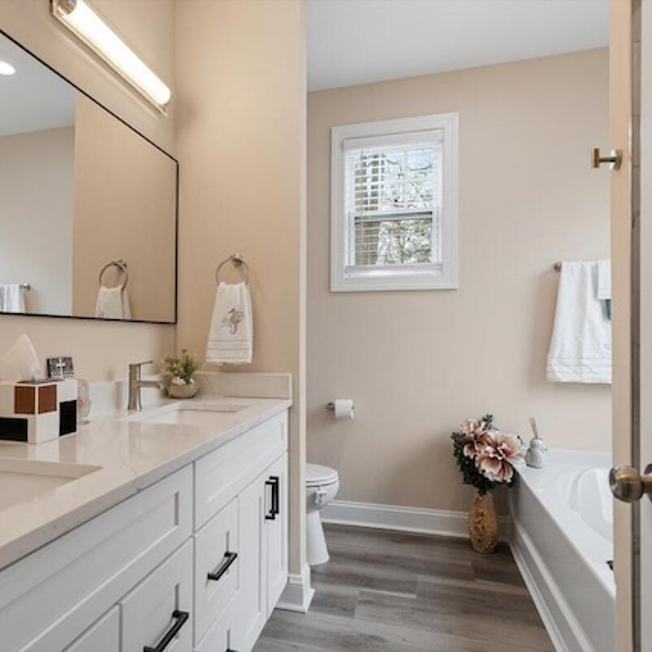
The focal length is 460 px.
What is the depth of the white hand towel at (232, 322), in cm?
191.5
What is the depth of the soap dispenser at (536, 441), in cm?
235.7
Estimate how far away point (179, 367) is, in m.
1.917
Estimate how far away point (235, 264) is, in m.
2.006
